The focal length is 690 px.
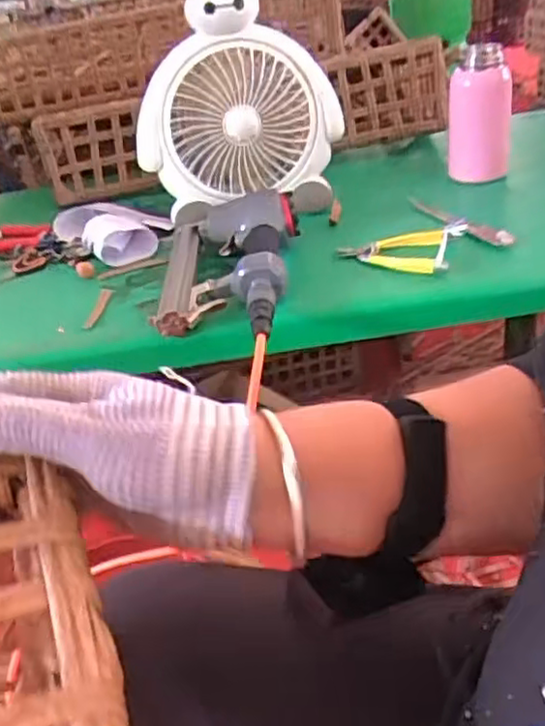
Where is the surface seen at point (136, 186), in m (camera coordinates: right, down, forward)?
(-0.205, -0.267, 1.028)

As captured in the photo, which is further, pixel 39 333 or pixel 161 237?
pixel 161 237

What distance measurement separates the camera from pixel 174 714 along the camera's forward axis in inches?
14.47

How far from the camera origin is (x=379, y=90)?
0.947 m

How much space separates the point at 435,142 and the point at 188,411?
82.2 centimetres

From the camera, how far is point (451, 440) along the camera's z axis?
1.024ft

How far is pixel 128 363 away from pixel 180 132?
32.6 centimetres

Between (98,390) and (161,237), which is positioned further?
(161,237)

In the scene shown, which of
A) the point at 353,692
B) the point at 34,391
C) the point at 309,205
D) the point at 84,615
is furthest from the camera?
the point at 309,205

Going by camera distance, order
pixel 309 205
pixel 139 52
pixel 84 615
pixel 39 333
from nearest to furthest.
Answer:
pixel 84 615 → pixel 39 333 → pixel 309 205 → pixel 139 52

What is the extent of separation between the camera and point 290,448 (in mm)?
286

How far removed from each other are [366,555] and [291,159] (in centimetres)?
65.3

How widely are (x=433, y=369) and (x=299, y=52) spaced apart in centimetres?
75.7

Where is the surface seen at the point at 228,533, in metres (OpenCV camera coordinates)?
(-0.018, 0.070, 0.282)

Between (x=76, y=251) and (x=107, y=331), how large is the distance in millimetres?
222

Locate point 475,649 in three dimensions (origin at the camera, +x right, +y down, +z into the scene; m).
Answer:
(0.113, 0.160, 0.388)

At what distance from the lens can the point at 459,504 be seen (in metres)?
0.310

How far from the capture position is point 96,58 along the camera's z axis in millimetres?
1177

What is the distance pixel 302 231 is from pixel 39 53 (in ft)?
2.186

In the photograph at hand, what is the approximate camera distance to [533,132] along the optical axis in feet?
3.057

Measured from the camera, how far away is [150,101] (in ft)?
2.652

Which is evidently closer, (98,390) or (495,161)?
(98,390)

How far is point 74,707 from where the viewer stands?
0.208 m
